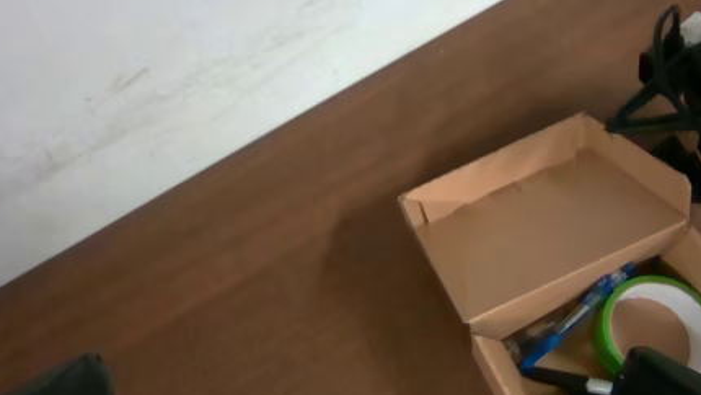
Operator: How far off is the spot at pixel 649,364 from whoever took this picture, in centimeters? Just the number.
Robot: 8.4
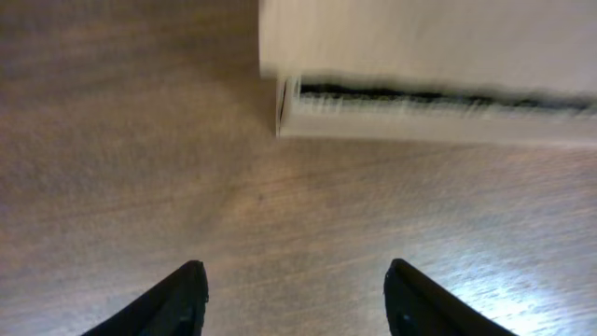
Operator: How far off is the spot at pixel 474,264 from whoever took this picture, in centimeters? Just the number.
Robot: 16.1
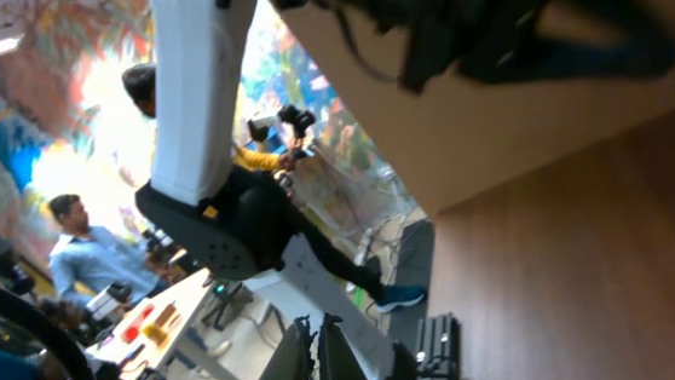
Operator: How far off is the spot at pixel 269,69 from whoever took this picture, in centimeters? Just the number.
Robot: 272.9
